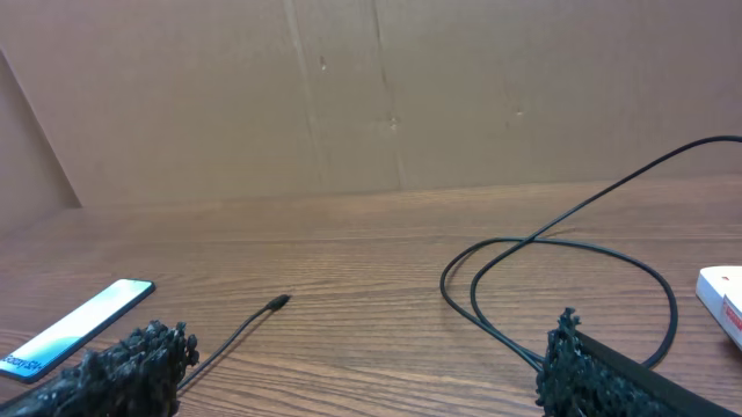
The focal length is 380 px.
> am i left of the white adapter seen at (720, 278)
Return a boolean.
true
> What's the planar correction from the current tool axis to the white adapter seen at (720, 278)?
Move 29.1 centimetres to the right and 11.1 centimetres down.
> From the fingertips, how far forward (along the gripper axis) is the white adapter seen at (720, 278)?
18.7 centimetres ahead.
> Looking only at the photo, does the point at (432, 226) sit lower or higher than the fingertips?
In the photo, the point at (432, 226) appears higher than the fingertips.
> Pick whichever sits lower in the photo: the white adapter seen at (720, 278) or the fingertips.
In the photo, the fingertips appear lower than the white adapter seen at (720, 278).
